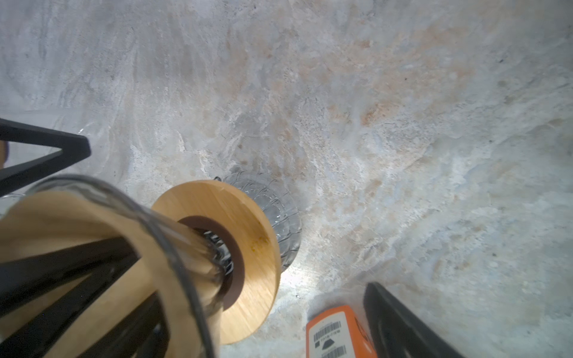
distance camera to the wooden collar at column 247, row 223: 11.6 centimeters.
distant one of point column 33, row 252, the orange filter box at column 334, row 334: The orange filter box at column 334, row 334.
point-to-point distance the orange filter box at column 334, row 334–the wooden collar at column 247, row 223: 14.3 centimeters.
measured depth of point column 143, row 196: 27.6 centimeters.
